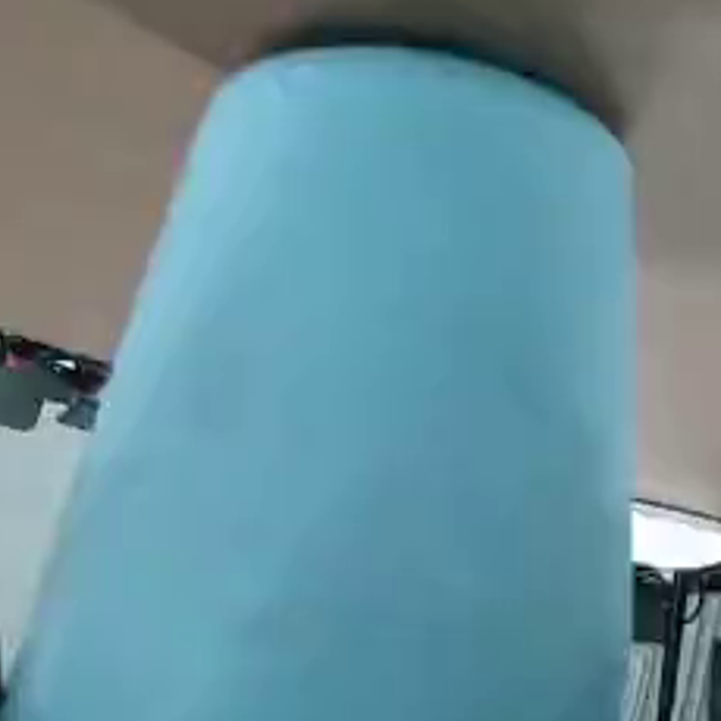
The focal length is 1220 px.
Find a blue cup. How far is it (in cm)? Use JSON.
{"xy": [336, 609], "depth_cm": 11.4}
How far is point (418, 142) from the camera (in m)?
0.14
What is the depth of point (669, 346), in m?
0.29
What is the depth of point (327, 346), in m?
0.13
